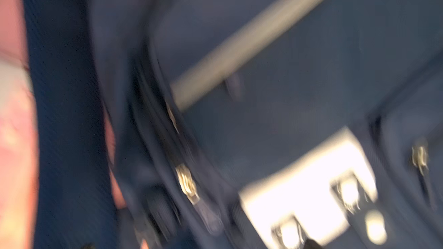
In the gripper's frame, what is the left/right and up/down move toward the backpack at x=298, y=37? Getting the TCP in line with the backpack at x=298, y=37 takes 7.5cm to the right and 5.4cm up.
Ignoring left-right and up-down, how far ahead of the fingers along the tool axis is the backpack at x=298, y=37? To be level with the backpack at x=298, y=37, the gripper must still advance 11.1cm.
